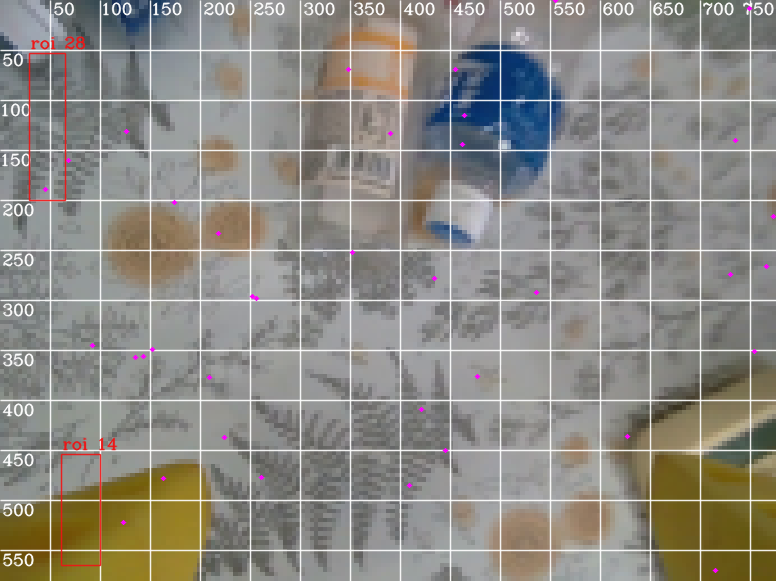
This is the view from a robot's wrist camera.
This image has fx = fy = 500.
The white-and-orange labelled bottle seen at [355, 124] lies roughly 17.0 centimeters from the fingertips.
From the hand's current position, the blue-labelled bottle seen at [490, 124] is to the right.
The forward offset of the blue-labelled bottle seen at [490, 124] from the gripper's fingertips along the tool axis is 17.2 centimeters.
